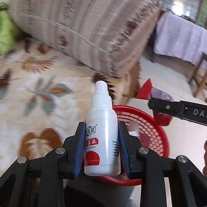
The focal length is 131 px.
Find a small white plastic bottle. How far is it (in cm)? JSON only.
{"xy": [103, 141], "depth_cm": 9.7}
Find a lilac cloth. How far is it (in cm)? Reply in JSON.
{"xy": [187, 38], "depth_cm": 134.2}
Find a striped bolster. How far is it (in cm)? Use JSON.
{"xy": [81, 21], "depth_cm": 38.7}
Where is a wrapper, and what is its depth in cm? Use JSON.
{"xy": [161, 95], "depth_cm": 19.0}
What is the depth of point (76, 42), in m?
0.438
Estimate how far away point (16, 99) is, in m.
0.306
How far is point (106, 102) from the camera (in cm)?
12.5
